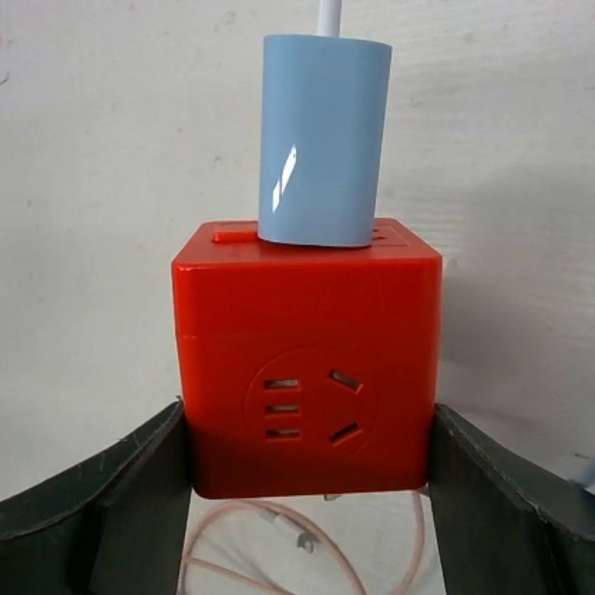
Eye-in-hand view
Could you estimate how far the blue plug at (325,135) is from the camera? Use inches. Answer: 4.6
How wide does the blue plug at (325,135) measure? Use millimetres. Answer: 26
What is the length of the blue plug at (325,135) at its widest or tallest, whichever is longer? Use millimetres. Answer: 41
